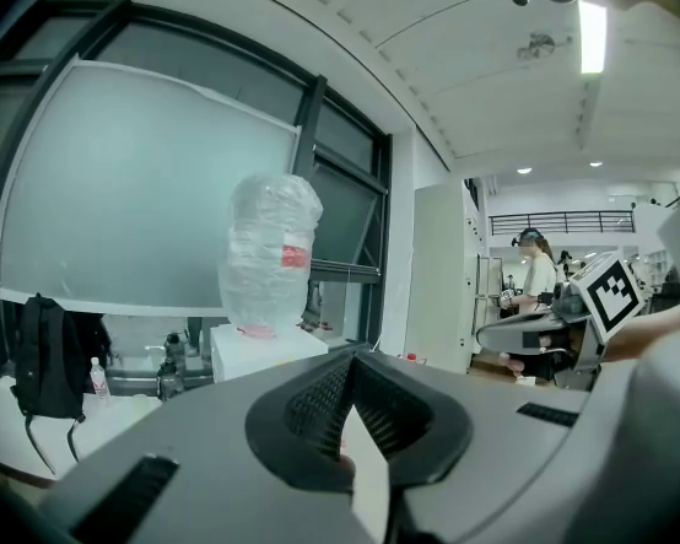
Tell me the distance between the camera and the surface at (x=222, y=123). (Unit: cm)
~78 cm.
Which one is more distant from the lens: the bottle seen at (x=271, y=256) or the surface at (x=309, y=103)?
The surface at (x=309, y=103).
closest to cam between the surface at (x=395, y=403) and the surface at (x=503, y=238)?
The surface at (x=395, y=403).
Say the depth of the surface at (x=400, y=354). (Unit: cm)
~144 cm.
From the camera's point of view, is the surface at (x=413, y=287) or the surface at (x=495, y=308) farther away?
The surface at (x=495, y=308).
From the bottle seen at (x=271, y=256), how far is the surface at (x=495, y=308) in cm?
~228 cm.
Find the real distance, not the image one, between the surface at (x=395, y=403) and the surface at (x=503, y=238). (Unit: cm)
~826 cm.
